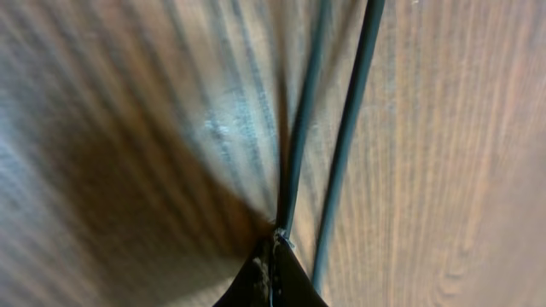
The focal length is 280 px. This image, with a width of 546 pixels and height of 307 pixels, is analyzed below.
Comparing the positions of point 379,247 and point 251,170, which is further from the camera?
point 379,247

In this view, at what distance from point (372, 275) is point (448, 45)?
0.11 meters

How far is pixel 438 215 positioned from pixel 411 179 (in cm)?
4.9

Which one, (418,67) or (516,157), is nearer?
(418,67)

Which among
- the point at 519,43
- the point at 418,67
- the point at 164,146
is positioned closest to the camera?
the point at 164,146

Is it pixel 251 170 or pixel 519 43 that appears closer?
pixel 251 170

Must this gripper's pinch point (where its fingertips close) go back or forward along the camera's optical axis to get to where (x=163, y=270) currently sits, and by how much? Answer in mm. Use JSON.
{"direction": "back", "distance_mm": 18}

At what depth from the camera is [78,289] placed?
0.223 ft

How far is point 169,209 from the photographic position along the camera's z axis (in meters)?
0.07

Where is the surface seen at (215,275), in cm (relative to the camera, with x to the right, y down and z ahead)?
(-1.9, 3.9, 8.8)

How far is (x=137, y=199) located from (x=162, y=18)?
0.131ft

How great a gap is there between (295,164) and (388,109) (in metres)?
0.04

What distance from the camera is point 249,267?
0.07 meters

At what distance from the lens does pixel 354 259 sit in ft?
0.42

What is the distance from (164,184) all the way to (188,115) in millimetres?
18

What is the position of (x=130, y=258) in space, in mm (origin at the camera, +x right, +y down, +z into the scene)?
(-37, 27, 71)

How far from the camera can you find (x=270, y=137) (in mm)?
75

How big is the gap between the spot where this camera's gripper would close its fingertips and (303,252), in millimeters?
16

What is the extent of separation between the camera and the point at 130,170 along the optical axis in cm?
6.1

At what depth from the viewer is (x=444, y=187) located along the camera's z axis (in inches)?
5.47

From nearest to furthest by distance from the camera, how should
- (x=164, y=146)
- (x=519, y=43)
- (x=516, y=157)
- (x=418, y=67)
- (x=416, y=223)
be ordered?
1. (x=164, y=146)
2. (x=418, y=67)
3. (x=519, y=43)
4. (x=416, y=223)
5. (x=516, y=157)

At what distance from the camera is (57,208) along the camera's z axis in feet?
0.19

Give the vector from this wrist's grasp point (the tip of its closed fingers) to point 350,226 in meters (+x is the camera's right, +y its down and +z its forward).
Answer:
(0.032, -0.004, 0.018)

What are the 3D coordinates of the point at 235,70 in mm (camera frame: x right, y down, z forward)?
(-9, -19, 63)

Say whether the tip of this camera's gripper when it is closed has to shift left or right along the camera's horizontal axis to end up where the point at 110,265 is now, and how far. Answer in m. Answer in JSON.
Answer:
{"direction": "left", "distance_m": 0.040}

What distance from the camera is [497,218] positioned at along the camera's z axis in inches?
8.00

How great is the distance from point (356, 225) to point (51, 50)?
0.11 metres
